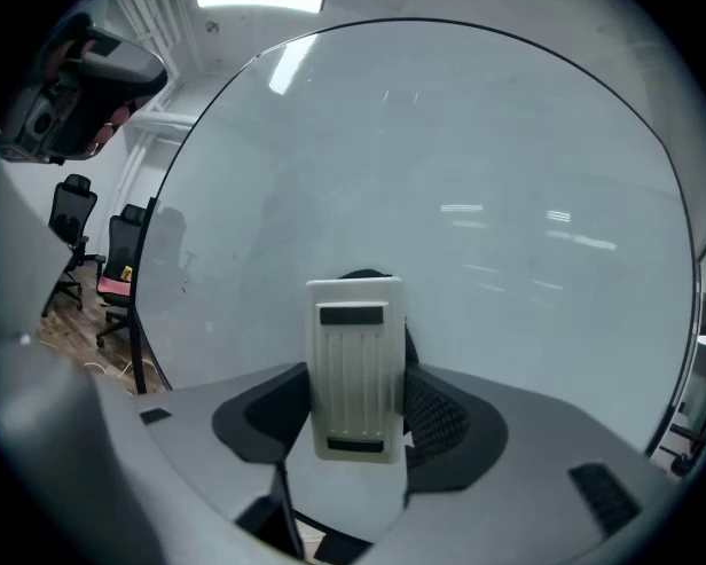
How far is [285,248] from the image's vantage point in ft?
0.494

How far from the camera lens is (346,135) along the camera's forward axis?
0.134 m

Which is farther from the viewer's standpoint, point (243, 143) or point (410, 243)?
point (243, 143)

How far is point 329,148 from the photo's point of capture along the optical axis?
0.455 feet

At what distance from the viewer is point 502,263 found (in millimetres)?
97

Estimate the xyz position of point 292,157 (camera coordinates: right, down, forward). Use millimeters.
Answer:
(-62, -128, 150)

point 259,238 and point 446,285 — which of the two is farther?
point 259,238

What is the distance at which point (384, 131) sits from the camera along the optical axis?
4.88 inches

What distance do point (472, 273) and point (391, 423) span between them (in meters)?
0.107

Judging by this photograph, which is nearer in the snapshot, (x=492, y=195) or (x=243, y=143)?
(x=492, y=195)

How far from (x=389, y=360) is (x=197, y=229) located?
289mm

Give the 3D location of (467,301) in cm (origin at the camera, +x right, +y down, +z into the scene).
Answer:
(7.9, 1.4, 10.7)

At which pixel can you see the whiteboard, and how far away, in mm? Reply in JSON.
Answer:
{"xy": [444, 163], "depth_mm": 109}

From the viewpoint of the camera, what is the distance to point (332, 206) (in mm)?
136

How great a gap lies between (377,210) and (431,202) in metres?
0.040

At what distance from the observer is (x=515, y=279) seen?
0.094 m

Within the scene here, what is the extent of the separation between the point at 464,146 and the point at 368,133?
8.4 centimetres

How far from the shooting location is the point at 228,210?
0.573ft

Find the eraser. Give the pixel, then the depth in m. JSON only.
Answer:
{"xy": [352, 358], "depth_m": 0.084}
